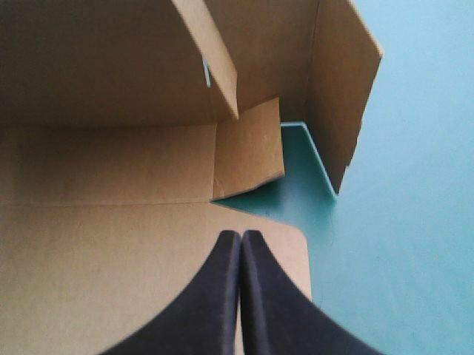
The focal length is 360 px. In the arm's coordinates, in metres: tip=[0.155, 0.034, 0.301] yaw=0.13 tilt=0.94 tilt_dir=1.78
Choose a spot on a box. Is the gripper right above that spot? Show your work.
Box: pixel (126, 133)
Going straight down, the gripper lands at: (261, 344)
Error right in the picture ≈ -0.155 m
Error up in the picture ≈ 0.222 m
Picture right, in the arm's axes = (cos(yaw), sin(yaw)) = (cos(0.13), sin(0.13)) = (0.992, 0.130)
Picture up, in the arm's axes = (-sin(yaw), cos(yaw)) = (-0.130, 0.992)
Move = error right * picture right + error up * picture up = -0.155 * (0.992, 0.130) + 0.222 * (-0.130, 0.992) = (-0.183, 0.200) m
New position = tip + move = (0.155, 0.034) + (-0.183, 0.200) = (-0.028, 0.234) m
Length of the move = sqrt((-0.183)^2 + 0.200^2) = 0.271 m
Lined up (within 0.02 m)? 0.271 >= 0.02, so no
